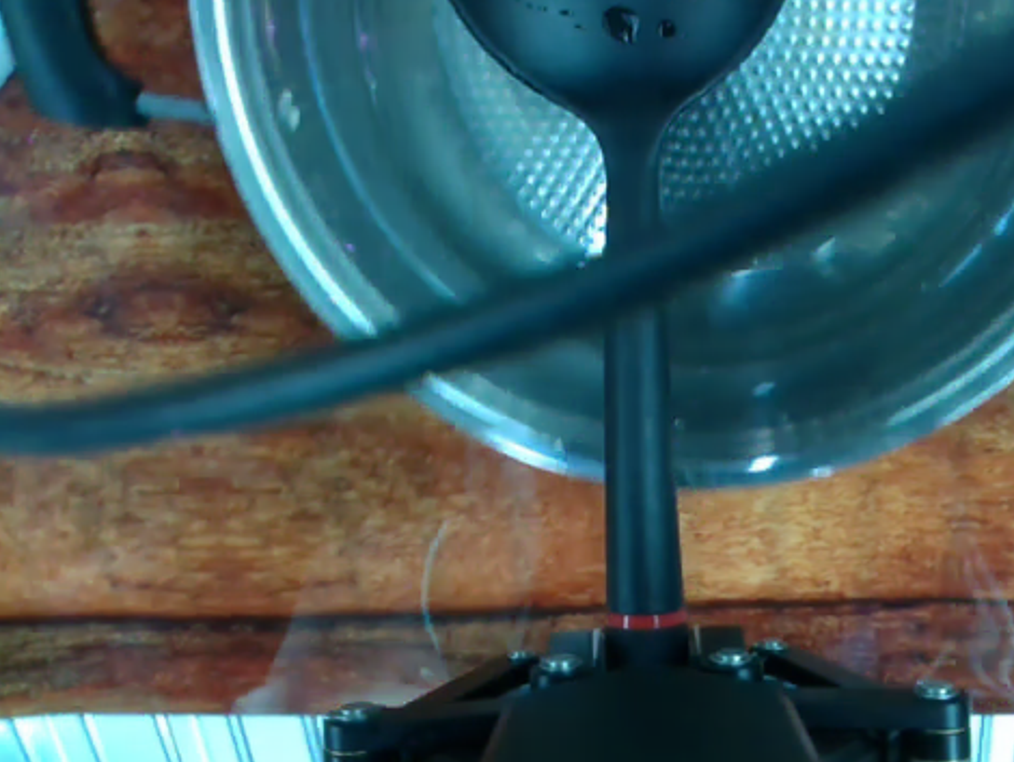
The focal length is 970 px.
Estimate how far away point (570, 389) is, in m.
0.35
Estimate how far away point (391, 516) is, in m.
0.45
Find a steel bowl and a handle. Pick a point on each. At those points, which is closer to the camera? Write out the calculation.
Steel bowl: at (417, 173), depth ≈ 35.9 cm
Handle: at (80, 91), depth ≈ 28.3 cm
Compare the depths: 28.3 < 35.9
Answer: handle
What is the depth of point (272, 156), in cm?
30.0
